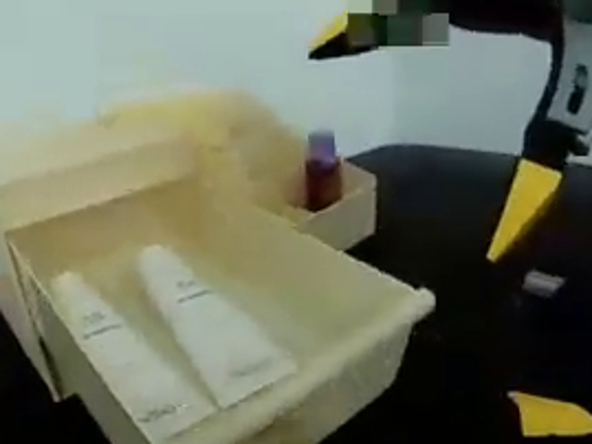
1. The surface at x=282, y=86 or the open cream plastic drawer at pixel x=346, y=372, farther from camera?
The surface at x=282, y=86
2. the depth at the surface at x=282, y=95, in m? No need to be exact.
About 0.63 meters
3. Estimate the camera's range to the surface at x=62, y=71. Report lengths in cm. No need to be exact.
About 40 centimeters
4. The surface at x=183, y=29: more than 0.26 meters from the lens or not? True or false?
True
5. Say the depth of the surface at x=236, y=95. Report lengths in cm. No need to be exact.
About 56 centimeters
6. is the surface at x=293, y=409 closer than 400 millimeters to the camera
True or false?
True
